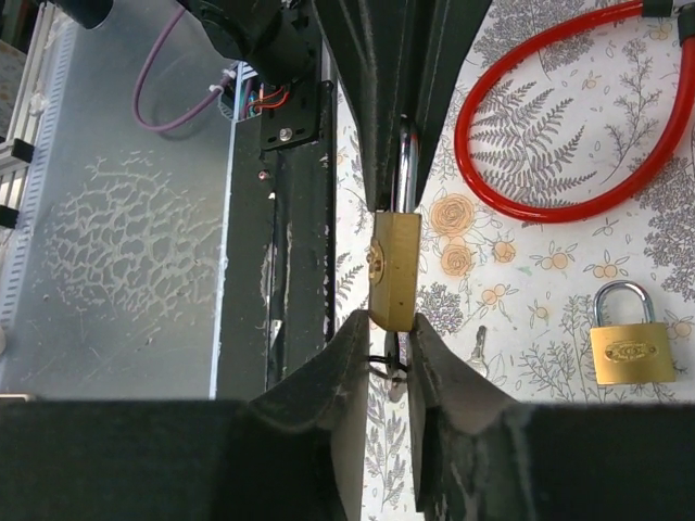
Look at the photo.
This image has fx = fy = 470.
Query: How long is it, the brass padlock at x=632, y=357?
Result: About 7.2cm
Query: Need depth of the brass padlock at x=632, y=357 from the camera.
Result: About 31.0cm
